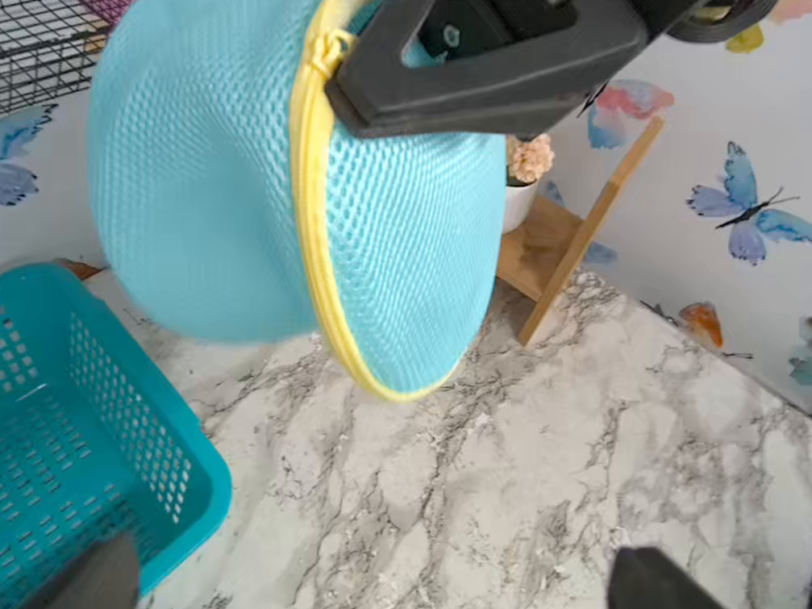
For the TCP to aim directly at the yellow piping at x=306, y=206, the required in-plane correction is 1.4 centimetres left and 4.3 centimetres up.
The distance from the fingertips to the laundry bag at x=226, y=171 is 9.2 centimetres.
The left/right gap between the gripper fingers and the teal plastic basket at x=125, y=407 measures 18.9 centimetres left.
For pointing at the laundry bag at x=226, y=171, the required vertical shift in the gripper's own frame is up.
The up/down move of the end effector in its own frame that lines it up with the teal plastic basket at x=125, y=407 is 19.6 centimetres down.
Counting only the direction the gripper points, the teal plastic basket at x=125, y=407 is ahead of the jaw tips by 26.7 centimetres.
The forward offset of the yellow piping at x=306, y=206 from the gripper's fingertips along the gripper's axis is 5.5 centimetres.
